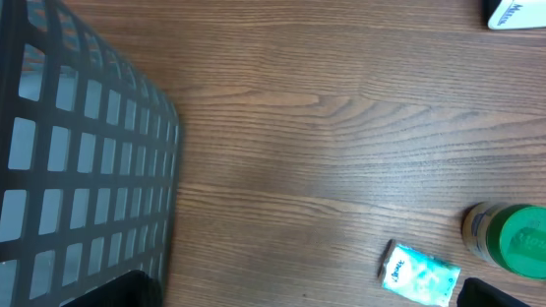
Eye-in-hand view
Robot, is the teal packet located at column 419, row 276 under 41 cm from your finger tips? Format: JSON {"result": true}
